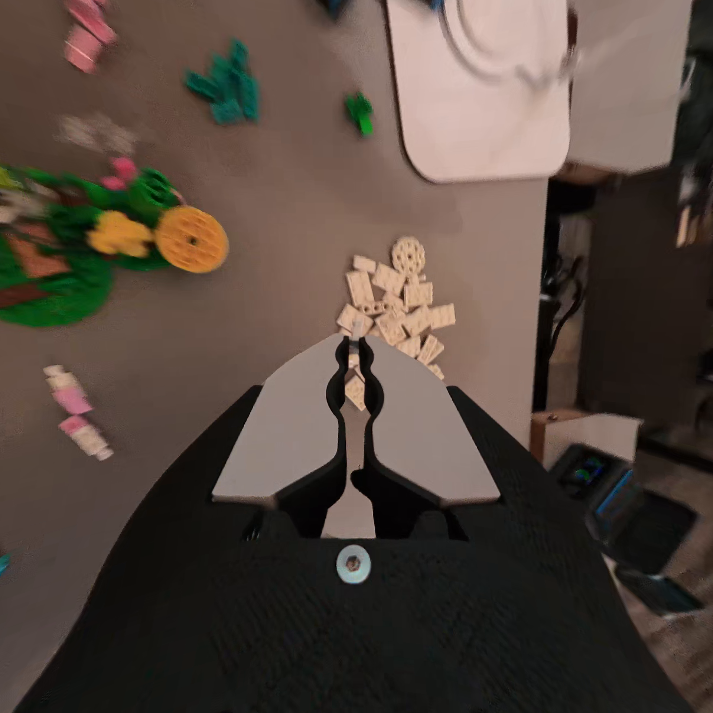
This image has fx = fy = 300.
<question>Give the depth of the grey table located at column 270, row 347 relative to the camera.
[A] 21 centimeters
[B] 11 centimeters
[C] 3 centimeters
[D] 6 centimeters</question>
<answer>[A]</answer>
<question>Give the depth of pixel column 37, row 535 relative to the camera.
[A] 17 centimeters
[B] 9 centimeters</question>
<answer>[A]</answer>
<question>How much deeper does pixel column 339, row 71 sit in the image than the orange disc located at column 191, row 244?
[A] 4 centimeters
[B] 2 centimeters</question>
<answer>[A]</answer>
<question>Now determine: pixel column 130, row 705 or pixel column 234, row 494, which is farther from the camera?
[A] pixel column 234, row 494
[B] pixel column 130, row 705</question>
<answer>[A]</answer>
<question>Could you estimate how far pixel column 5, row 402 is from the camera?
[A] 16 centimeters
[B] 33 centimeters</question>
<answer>[A]</answer>
